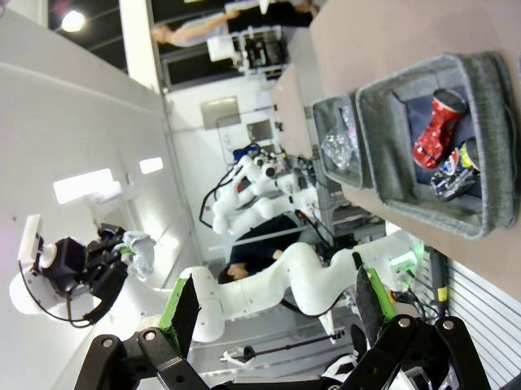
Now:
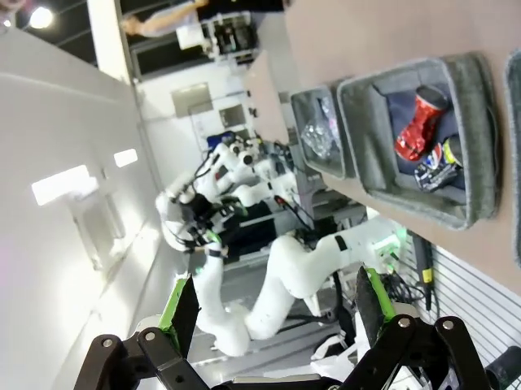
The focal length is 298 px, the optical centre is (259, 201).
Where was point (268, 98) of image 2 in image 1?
[293, 112]
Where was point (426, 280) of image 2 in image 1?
[440, 299]
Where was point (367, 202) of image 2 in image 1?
[384, 214]
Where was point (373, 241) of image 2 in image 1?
[389, 257]
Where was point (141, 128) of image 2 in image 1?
[168, 138]
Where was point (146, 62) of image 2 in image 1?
[177, 72]
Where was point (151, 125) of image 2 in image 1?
[179, 135]
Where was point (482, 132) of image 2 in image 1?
[499, 132]
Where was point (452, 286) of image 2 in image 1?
[467, 305]
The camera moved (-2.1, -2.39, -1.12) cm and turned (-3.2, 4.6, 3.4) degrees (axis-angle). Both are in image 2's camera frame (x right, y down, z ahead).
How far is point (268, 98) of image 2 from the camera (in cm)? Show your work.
In image 1: (293, 112)
Lens distortion: small
With the camera's turn undone = (293, 112) rotated by (3.2, -4.6, -3.4) degrees = (263, 93)
Shift in x = 263 - 268 = -5 px, too small to triangulate
Depth by eye ≈ 190.8 cm
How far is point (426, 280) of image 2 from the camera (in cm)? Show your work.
In image 1: (440, 299)
Lens distortion: too large to triangulate
Depth by eye ≈ 72.2 cm
